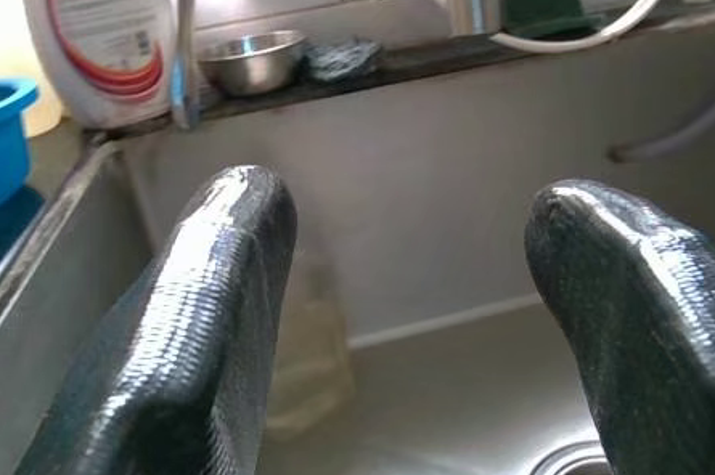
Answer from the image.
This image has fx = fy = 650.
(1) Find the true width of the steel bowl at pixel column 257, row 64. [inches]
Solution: 2.9 inches.
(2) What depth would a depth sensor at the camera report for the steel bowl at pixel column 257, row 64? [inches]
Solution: 18.6 inches.
